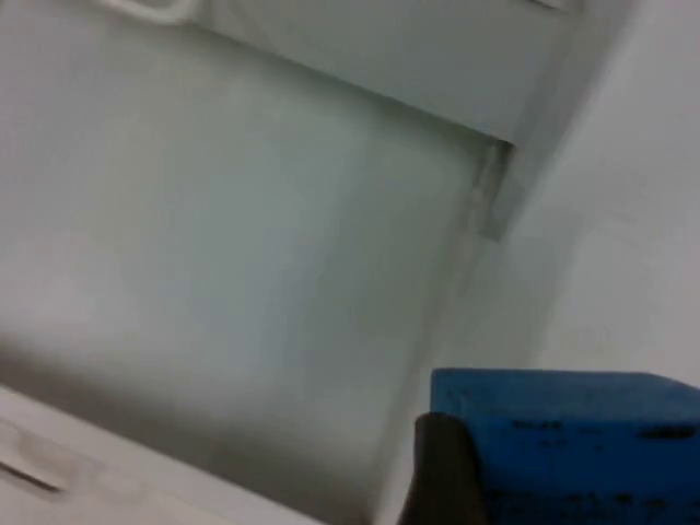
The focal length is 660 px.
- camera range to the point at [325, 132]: 35cm
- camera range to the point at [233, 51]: 36cm
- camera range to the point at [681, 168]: 37cm
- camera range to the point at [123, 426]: 32cm
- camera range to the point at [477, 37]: 21cm
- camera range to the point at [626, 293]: 35cm
